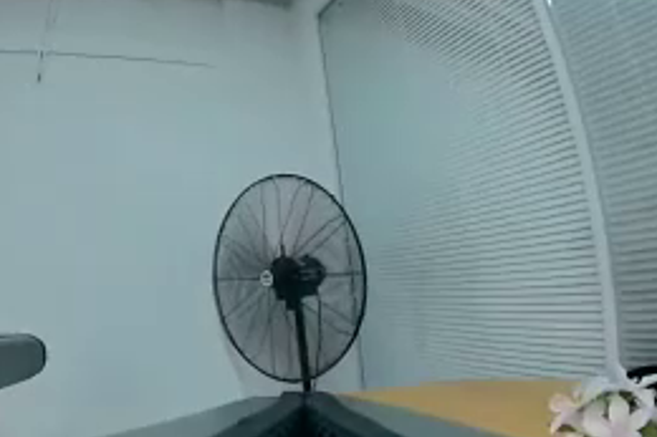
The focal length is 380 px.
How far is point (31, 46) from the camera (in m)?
1.57
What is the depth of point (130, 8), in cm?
183.4
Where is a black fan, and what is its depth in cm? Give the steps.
Position in the image: (289, 266)
Edges: (216, 282), (365, 282)
Span in the image = 365 - 216 = 149 px
Physical span ≈ 56.5 cm
Depth = focal length × physical span / span in the image = 380 × 56.5 / 149 = 144.1 cm
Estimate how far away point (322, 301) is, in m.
1.44
